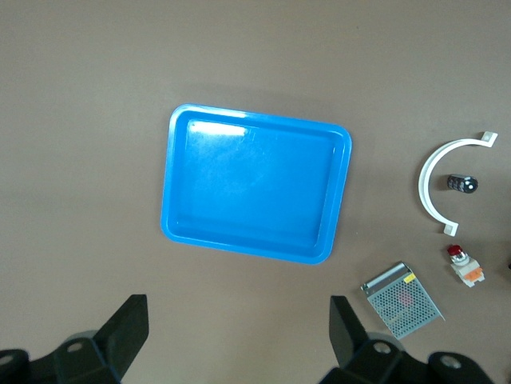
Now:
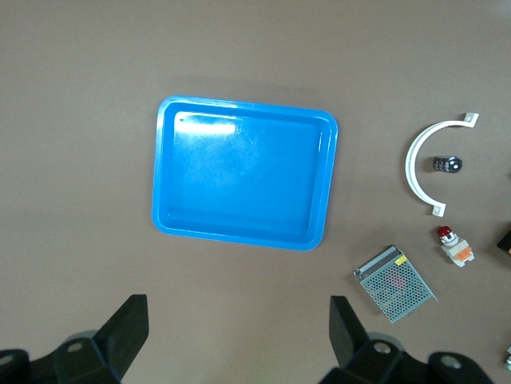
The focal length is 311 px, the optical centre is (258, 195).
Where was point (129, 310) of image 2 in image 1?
on the gripper
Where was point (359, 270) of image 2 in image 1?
[366, 285]
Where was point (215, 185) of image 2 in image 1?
[225, 194]
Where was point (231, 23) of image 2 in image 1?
[247, 31]
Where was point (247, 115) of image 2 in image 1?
[260, 126]
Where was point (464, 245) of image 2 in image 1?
[474, 265]
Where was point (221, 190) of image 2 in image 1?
[231, 200]
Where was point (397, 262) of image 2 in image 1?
[405, 279]
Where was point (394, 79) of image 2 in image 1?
[411, 95]
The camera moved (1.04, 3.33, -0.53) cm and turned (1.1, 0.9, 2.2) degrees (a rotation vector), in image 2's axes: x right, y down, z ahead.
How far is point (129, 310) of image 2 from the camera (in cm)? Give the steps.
Same point in image 1: it moves with the camera, so can't triangulate
Depth by eye ≈ 13.2 cm
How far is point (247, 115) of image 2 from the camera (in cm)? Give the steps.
Same point in image 1: (260, 126)
Lens distortion: small
Without the rotation = (260, 126) rotated by (-1.1, -0.9, -2.2) degrees = (253, 132)
Shift in y = 132 - 115 = 17 px
Pixels from centre = 132 - 195 = -63 px
Depth = (focal length · move down - pixels from centre · move ahead) / shift = (311 · 3.33 - (-63) · (-0.53)) / 17 = (1035.63 - 33.39) / 17 = 1002.24 / 17 = 59.0 cm
